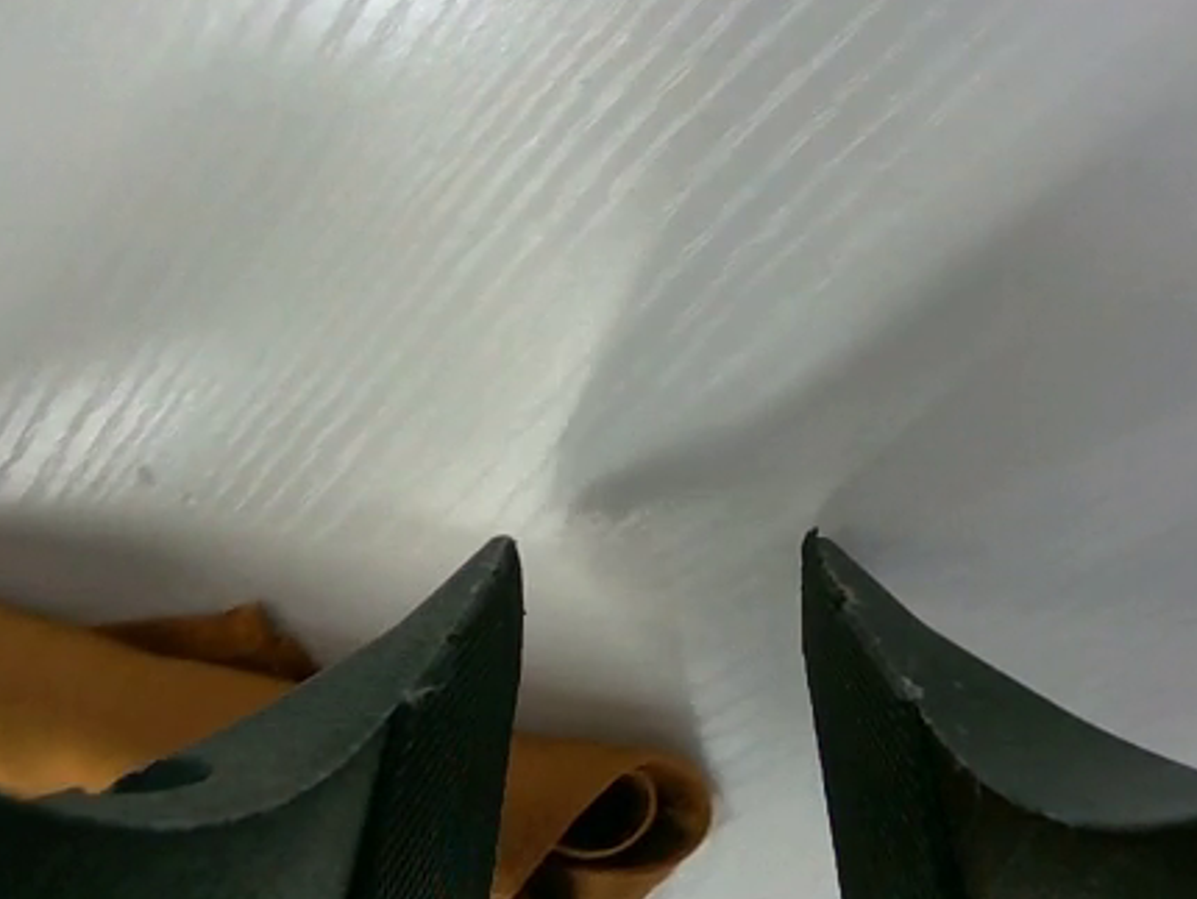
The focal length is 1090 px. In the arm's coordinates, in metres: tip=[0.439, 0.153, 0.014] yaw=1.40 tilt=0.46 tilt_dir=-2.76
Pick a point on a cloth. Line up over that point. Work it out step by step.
Cloth: pixel (26, 702)
Going straight down, the gripper lands at: (669, 514)
Error right in the image ≈ -0.101 m
Error up in the image ≈ -0.039 m
Image right, in the arm's axes = (cos(yaw), sin(yaw)) = (cos(1.40), sin(1.40)) = (0.170, 0.985)
Image up, in the arm's axes = (-sin(yaw), cos(yaw)) = (-0.985, 0.170)
Move = error right × image right + error up × image up = -0.101 × (0.170, 0.985) + (-0.039) × (-0.985, 0.170) = (0.021, -0.106) m
Target = tip + move = (0.439, 0.153) + (0.021, -0.106) = (0.460, 0.047) m
Length of the move = √(0.021² + (-0.106)²) = 0.108 m
Already lined up (within 0.02 m)? 0.108 ≥ 0.02, so no
